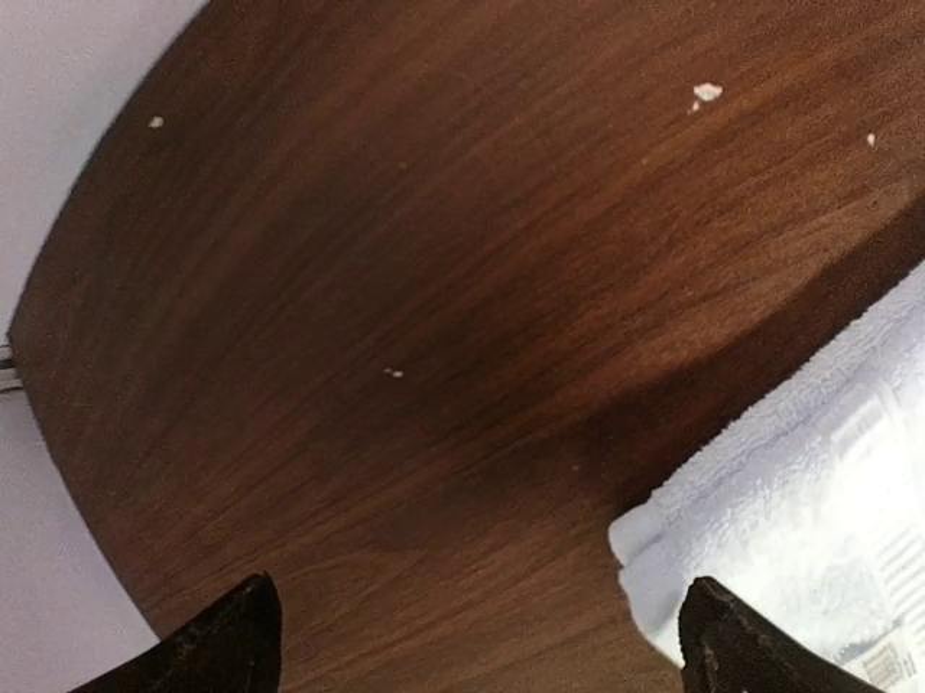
What's the left-right separation from the fingertips to the towel located at 798,508?
[A] left by 8.2 cm
[B] right by 8.2 cm
[B] right by 8.2 cm

How much does the wrist need to advance for the fingertips to be even with the towel located at 798,508?
1.5 cm

Where does the towel located at 798,508 lie vertically with respect to the gripper's line of approach, according to the wrist camera?
up by 1.0 cm

